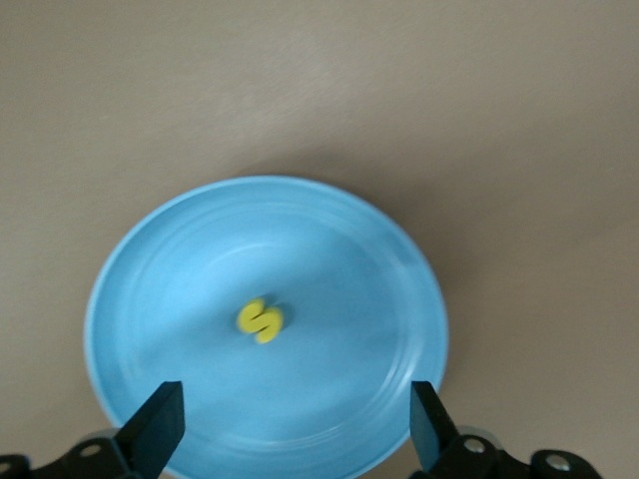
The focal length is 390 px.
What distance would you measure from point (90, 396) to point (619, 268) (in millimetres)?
339

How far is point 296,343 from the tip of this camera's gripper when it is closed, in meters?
0.068

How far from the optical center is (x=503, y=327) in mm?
243

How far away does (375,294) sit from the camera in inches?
8.85

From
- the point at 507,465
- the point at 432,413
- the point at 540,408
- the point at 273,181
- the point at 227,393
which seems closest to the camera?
the point at 507,465

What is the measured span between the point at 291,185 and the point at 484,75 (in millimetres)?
120

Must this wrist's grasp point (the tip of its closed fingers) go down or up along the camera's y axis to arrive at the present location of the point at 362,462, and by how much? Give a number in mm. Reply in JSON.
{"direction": "down", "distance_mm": 72}

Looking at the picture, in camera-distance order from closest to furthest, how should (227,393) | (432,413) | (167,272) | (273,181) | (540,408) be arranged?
(432,413) → (273,181) → (167,272) → (227,393) → (540,408)

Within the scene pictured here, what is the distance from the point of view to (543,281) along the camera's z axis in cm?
23.7

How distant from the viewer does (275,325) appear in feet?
0.728

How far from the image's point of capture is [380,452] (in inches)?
9.22

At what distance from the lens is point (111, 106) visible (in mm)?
199

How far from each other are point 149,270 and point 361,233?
0.387ft

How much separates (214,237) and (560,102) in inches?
8.04

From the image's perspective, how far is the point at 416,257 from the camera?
202 millimetres

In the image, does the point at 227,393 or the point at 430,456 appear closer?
the point at 430,456

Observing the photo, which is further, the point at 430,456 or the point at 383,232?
the point at 383,232

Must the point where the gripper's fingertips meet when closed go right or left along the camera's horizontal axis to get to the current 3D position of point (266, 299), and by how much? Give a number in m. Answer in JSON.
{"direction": "left", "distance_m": 0.022}

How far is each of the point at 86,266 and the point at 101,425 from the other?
10.6 cm

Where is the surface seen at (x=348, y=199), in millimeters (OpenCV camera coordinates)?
(13, -22, 193)

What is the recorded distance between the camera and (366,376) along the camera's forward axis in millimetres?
237

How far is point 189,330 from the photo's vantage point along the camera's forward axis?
0.226m

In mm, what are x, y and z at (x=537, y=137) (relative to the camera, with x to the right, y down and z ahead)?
(121, -60, 215)

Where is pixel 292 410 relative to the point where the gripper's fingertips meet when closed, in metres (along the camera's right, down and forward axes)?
(-0.009, 0.042, 0.077)

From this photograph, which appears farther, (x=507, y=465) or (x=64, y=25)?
(x=64, y=25)

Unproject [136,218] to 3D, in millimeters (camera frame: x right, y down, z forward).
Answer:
(-103, -14, 214)
